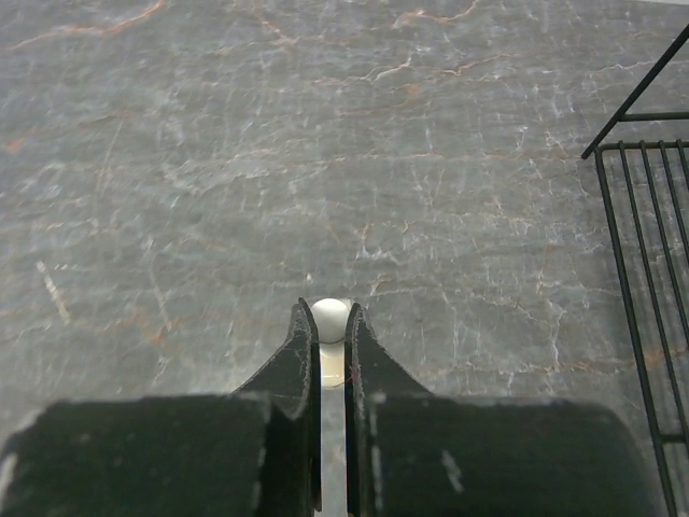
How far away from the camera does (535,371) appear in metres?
0.294

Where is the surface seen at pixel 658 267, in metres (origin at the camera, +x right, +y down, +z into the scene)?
(0.233, 0.006, 0.307)

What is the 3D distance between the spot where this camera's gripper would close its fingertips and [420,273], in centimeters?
18.7

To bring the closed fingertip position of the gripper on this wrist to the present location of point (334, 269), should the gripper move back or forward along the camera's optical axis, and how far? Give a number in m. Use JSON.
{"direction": "forward", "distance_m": 0.184}

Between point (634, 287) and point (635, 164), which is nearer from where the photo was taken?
point (634, 287)

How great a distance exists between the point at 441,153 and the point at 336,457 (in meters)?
0.253

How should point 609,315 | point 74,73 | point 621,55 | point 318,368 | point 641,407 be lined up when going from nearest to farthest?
point 318,368, point 641,407, point 609,315, point 621,55, point 74,73

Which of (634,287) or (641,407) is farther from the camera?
(634,287)

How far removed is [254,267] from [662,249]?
31.2cm

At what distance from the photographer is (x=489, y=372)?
0.297 m

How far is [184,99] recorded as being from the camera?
0.406m

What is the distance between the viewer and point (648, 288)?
30.3 centimetres

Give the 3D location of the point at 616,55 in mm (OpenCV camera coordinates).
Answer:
(245, -183, 373)

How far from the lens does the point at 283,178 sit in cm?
36.5

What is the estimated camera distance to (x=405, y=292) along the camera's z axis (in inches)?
12.66

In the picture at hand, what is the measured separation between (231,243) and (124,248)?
0.314 feet

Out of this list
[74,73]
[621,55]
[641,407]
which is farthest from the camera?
[74,73]

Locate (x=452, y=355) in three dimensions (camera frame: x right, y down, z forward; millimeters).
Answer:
(79, 70, 303)

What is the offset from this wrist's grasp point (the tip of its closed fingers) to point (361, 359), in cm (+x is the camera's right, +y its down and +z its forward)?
(0.6, 0.2, -5.1)

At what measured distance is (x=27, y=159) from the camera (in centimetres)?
40.2

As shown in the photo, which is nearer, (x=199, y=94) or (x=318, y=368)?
(x=318, y=368)

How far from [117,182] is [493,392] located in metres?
0.362

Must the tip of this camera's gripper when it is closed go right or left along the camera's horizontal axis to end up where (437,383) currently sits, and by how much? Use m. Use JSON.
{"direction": "right", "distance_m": 0.069}

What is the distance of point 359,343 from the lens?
4.30 inches

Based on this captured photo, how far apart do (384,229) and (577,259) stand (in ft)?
0.484

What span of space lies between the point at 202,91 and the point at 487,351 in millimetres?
348

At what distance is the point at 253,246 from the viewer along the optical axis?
0.347 metres
